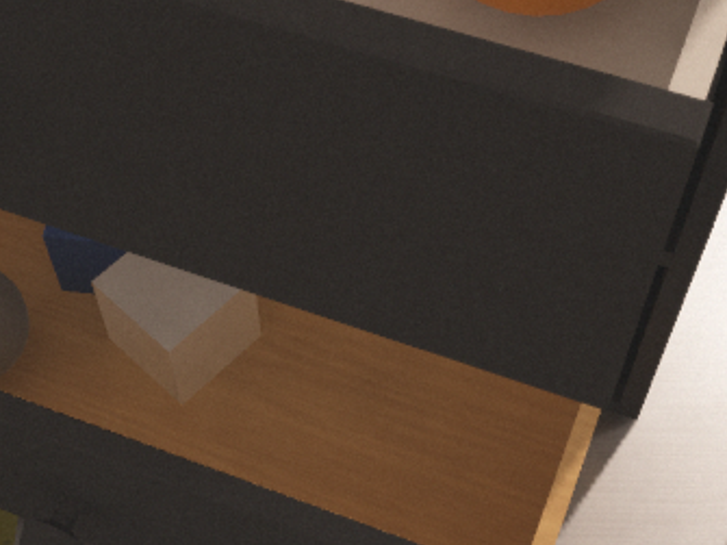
1. Point (541,85) further away than point (485,426)?
no
2. Which of these two is further from the camera: point (268,255), point (365,483)?
Point (365,483).
3. quick q: point (185,448) under 11 inches from the cam?
no
4. Please tell me the depth of point (100,383) as seen from the camera. I need it in inches.
Its depth is about 26.5 inches.
5. Need depth of point (72,361) from the camera. I need it in inches.
The depth is 26.7 inches.
6. From point (100,383), how far is point (365,483), in inches?
About 5.5 inches apart.
